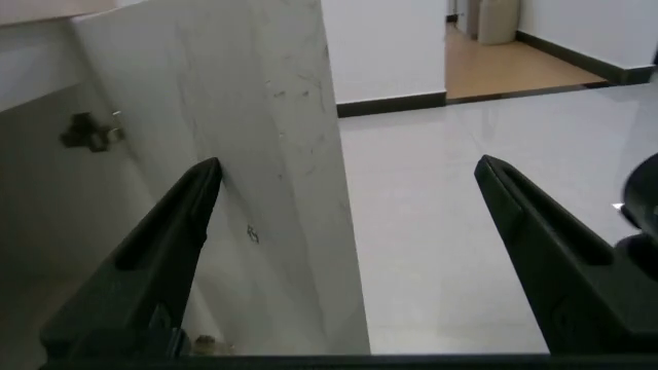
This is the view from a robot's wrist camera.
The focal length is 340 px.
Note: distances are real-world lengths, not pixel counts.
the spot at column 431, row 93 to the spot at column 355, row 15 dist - 51.1 cm
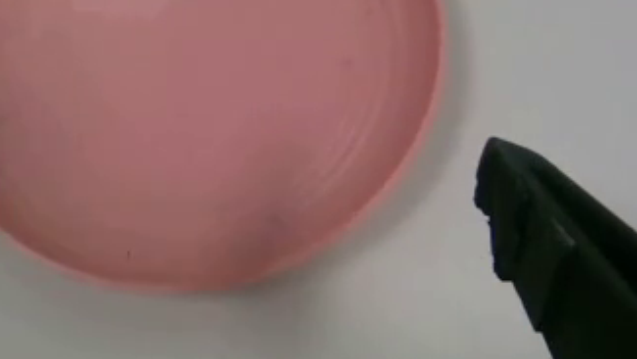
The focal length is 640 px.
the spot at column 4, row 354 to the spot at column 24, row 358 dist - 0.7 cm
